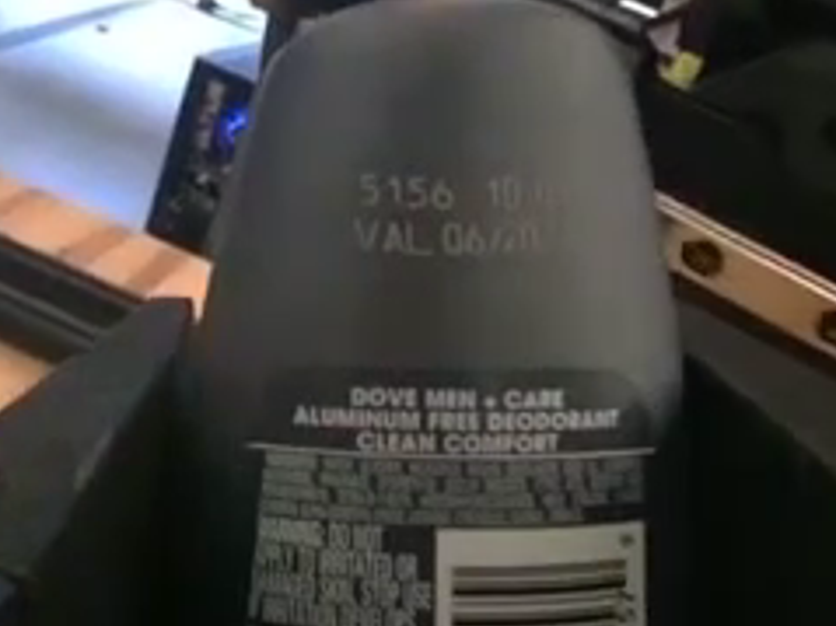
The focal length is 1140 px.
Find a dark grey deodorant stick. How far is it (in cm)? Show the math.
Position in the image: (421, 319)
Opposite edges: (183, 382), (676, 382)
Span in pixels = 676 - 183 = 493 px
Physical span ≈ 3.7 cm
Depth = focal length × physical span / span in pixels = 1140 × 3.7 / 493 = 8.6 cm
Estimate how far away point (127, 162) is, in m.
3.089
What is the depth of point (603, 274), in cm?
8.6
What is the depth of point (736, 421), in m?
0.082
